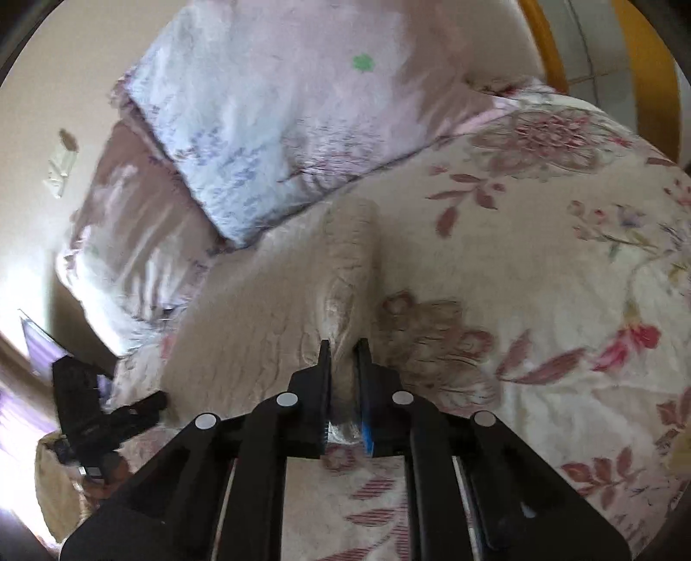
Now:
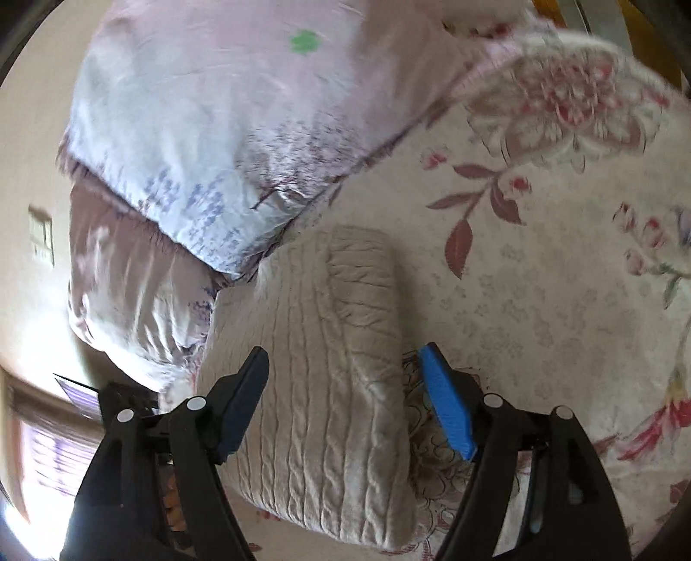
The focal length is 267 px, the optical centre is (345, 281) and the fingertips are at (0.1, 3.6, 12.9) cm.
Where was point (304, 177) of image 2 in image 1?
[331, 166]
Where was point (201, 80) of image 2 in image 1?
[277, 65]
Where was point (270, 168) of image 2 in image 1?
[307, 151]
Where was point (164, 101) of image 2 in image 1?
[241, 70]
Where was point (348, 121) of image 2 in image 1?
[379, 129]
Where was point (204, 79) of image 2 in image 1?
[281, 66]
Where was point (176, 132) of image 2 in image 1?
[241, 99]
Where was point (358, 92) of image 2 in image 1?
[391, 110]
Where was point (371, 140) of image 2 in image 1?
[392, 149]
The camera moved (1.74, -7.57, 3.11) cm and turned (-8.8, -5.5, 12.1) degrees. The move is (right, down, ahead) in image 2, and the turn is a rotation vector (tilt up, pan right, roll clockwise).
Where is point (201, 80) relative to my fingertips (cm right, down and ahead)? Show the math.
Match in image 1: (277, 65)
Lens distortion: too large to triangulate
Depth ≈ 15.0 cm
Right of the camera ≈ -12.0 cm
Down from the camera ≈ -16.7 cm
Offset = (right, down, depth) - fingertips = (-12.0, -16.7, 15.0) - (0.1, 3.6, 12.9) = (-12.1, -20.3, 2.1) cm
Is that point where the fingertips would close? no
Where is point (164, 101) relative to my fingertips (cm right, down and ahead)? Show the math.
Match in image 1: (241, 70)
Lens distortion: too large to triangulate
Depth ≈ 15.7 cm
Right of the camera ≈ -16.4 cm
Down from the camera ≈ -16.3 cm
Offset = (right, down, depth) - fingertips = (-16.4, -16.3, 15.7) - (0.1, 3.6, 12.9) = (-16.5, -19.9, 2.8) cm
Is that point where the fingertips would close? no
